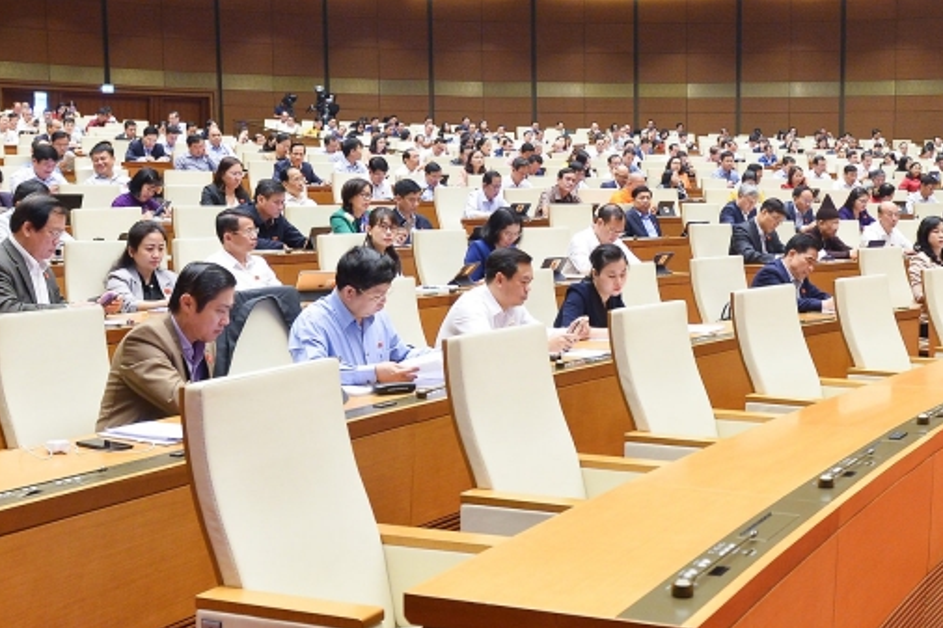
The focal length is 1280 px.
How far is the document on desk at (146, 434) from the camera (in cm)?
303.5
